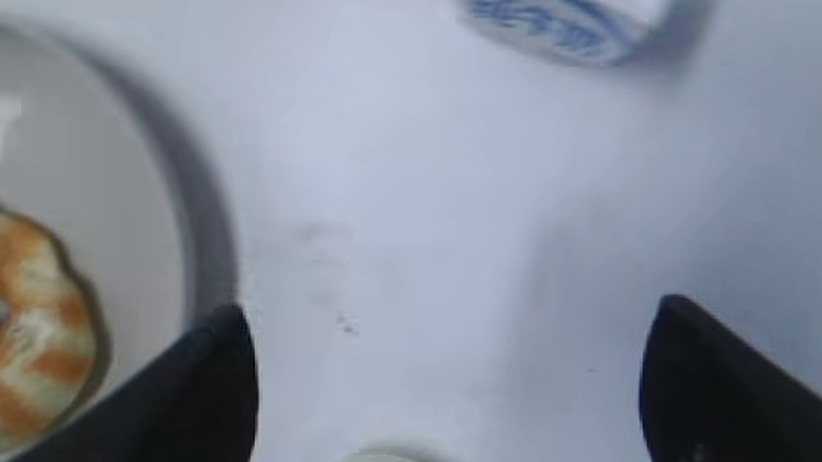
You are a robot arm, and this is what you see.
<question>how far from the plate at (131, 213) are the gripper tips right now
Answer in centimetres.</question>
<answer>roughly 23.5 centimetres</answer>
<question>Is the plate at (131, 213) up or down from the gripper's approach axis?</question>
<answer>down</answer>
